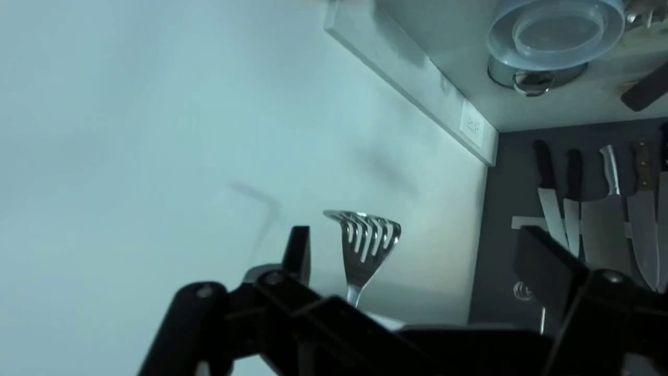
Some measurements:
Would pixel (449, 311) be more than 2000 mm from the camera in this shot?
=> no
Would pixel (449, 331) be more than 70 mm from the camera in this shot?
=> yes
Would pixel (35, 285) be more than 200 mm from the camera in this shot?
=> yes
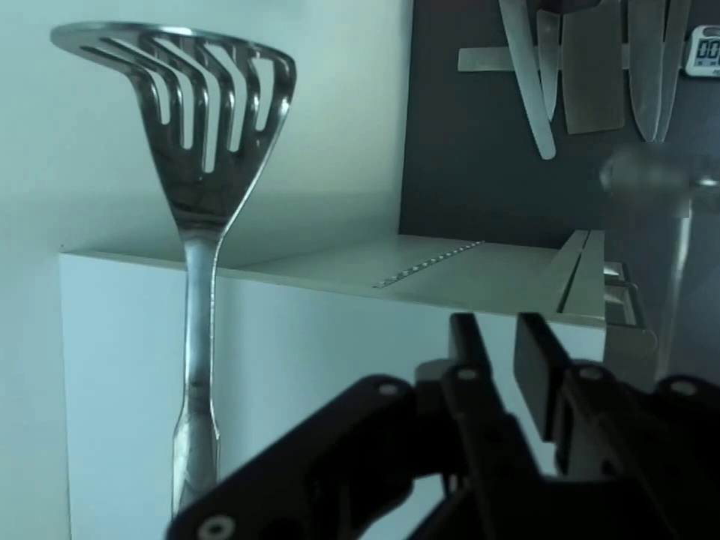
Would the frother at pixel (676, 278) be more than 2000 mm from the camera in this shot?
=> no
Would the white cabinet at pixel (143, 360) be more than 600 mm from the camera in this shot?
=> no
Would the slotted spatula at pixel (199, 165) be more than 500 mm from the camera in this shot?
=> no
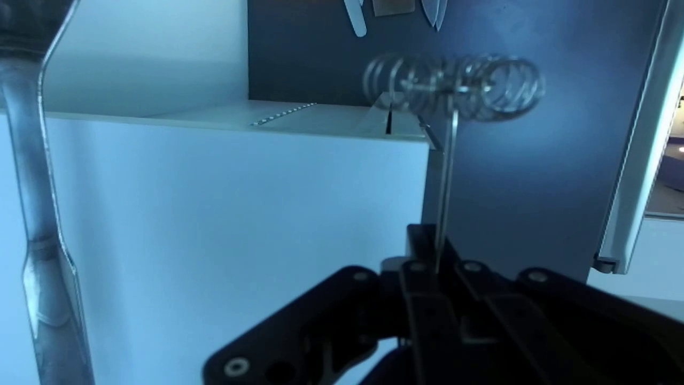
Would pixel (555, 184) be more than 400 mm from the camera in this shot?
=> yes
Would pixel (437, 37) be more than 1000 mm from the camera in this shot?
=> no
Would pixel (333, 41) be more than 1300 mm from the camera in this shot?
=> no
